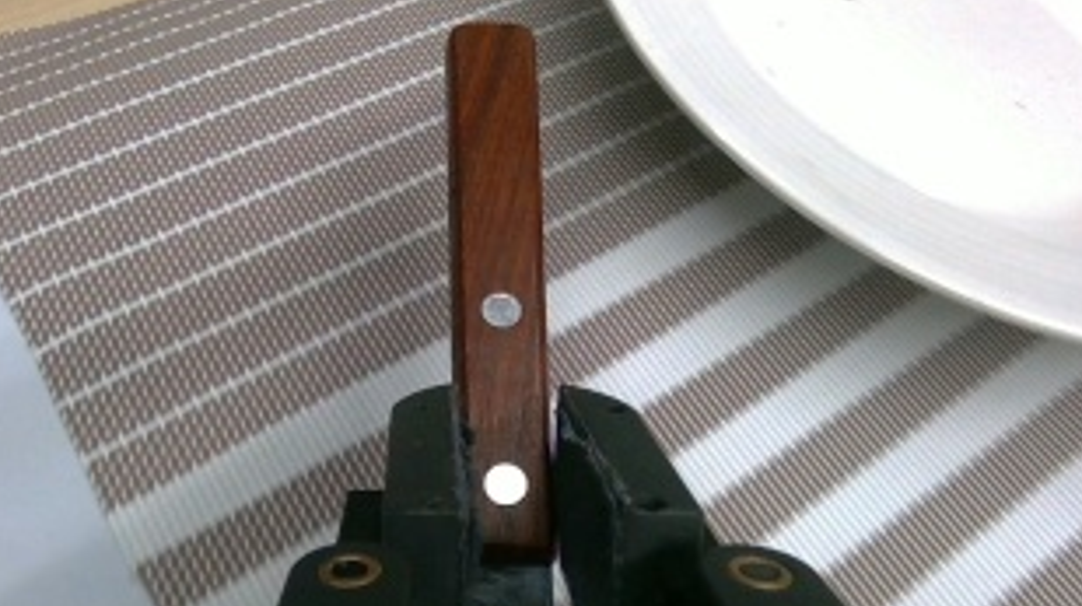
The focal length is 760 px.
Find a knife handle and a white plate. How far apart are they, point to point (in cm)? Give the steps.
Knife handle: at (498, 380), depth ≈ 9.4 cm
White plate: at (954, 113), depth ≈ 18.6 cm
Gap across the image ≈ 13.8 cm
Depth gap = 18.6 − 9.4 = 9.2 cm
Total distance = √(gap across the image² + depth gap²) = √(13.8² + 9.2²) = 16.6 cm
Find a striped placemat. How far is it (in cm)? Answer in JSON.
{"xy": [197, 134], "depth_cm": 17.3}
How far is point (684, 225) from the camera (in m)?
0.174
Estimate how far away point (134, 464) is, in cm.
14.3
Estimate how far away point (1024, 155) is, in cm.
18.3
